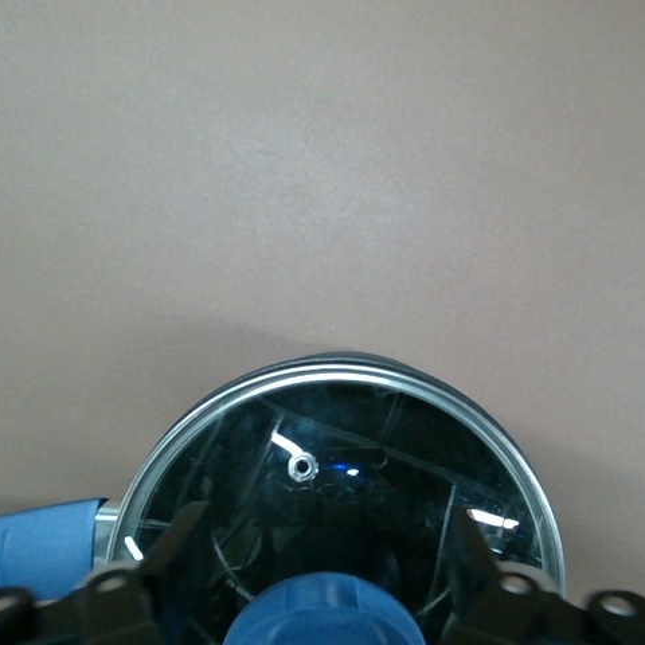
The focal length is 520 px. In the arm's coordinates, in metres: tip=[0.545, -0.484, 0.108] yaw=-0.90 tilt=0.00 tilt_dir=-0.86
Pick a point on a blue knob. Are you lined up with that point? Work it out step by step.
Blue knob: at (325, 612)
Where the gripper would land: (335, 486)
Gap right in the picture ≈ 0.000 m
Gap up in the picture ≈ -0.014 m
Picture right, in the arm's axes = (cos(yaw), sin(yaw)) = (cos(-0.90), sin(-0.90)) = (0.622, -0.783)
Picture up, in the arm's axes = (-sin(yaw), cos(yaw)) = (0.783, 0.622)
Move = gap right × picture right + gap up × picture up = 0.000 × (0.622, -0.783) + (-0.014) × (0.783, 0.622) = (-0.011, -0.009) m
Target = tip + move = (0.545, -0.484) + (-0.011, -0.009) = (0.534, -0.493) m
Length of the move = √((-0.011)² + (-0.009)²) = 0.014 m
Lined up (within 0.02 m)? 0.014 < 0.02, so yes
